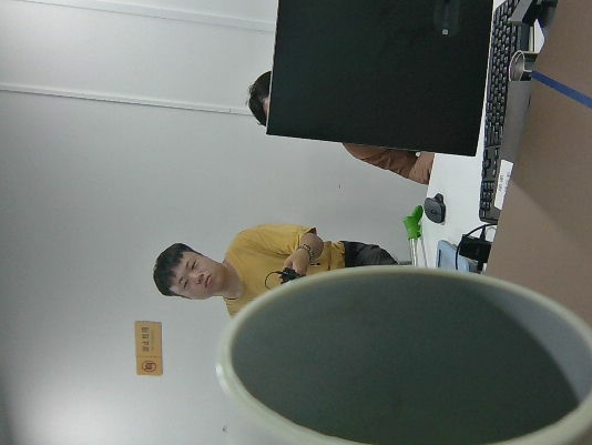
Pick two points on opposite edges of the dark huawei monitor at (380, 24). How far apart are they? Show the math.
True size ≈ 31.4 cm
Endpoints: (278, 14), (489, 35)
Size in the image = √((489 - 278)² + (35 - 14)²) = 212 px
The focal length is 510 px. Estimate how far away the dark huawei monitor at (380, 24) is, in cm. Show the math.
Depth = focal length × true size / size in the image = 510 × 31.4 / 212 = 75.5 cm
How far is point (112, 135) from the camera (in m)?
2.58
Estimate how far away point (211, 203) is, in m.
2.78
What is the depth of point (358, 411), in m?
0.15
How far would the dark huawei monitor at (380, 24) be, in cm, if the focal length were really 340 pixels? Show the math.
Depth = focal length × true size / size in the image = 340 × 31.4 / 212 = 50.4 cm
